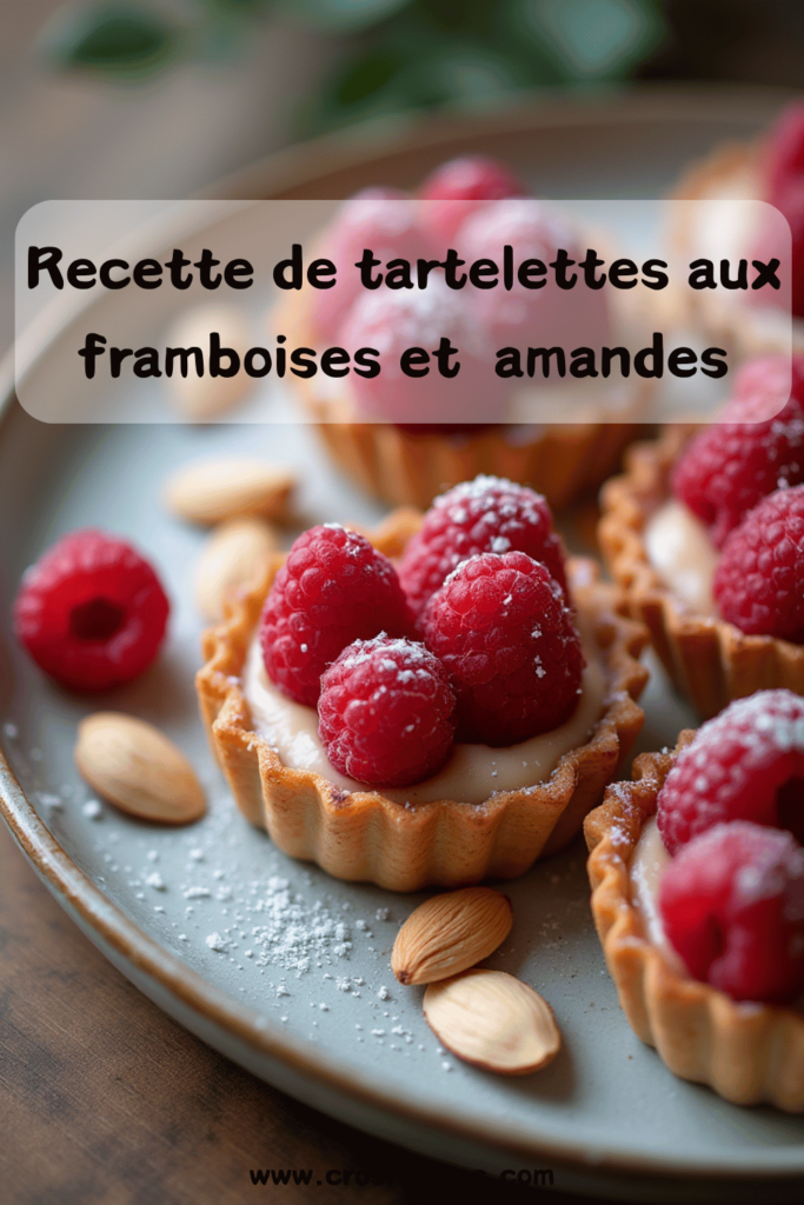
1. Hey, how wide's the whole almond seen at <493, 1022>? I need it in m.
0.014
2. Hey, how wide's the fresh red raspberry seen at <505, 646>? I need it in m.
0.020
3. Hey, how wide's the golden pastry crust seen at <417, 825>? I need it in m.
0.060
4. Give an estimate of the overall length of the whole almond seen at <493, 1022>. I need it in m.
0.020
